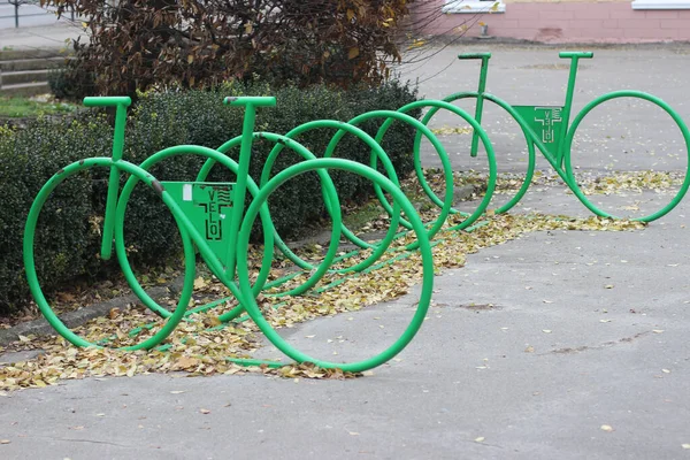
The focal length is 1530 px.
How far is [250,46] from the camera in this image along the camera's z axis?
13.2m

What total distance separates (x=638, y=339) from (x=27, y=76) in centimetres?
1724

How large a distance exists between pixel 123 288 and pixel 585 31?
1146 inches

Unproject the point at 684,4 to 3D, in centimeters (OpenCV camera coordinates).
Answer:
(799, -531, 3592)

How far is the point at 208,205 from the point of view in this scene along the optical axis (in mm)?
7322

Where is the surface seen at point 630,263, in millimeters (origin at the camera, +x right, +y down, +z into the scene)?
(1860, 221, 9937)

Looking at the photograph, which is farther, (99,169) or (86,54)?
(86,54)

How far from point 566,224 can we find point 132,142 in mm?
3862

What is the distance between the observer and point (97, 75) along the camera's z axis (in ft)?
46.2

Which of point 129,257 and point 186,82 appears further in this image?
point 186,82

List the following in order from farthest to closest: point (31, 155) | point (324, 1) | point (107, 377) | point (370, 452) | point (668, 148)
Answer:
point (668, 148)
point (324, 1)
point (31, 155)
point (107, 377)
point (370, 452)

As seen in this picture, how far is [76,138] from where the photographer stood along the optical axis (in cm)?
902

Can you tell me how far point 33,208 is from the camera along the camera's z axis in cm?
774

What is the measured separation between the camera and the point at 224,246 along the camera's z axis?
24.0 ft

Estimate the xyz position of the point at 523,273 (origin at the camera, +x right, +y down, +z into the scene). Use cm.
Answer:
(113, 27, 966)

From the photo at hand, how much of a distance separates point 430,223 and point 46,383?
211 inches

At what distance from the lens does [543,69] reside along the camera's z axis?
3055cm

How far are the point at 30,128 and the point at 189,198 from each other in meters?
2.18

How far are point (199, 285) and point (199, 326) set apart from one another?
1.58m

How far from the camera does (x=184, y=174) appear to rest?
31.6 feet

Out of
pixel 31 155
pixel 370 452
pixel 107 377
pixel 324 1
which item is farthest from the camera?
pixel 324 1

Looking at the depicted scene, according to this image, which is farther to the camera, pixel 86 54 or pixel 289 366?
pixel 86 54

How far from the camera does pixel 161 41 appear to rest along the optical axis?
13.5 metres
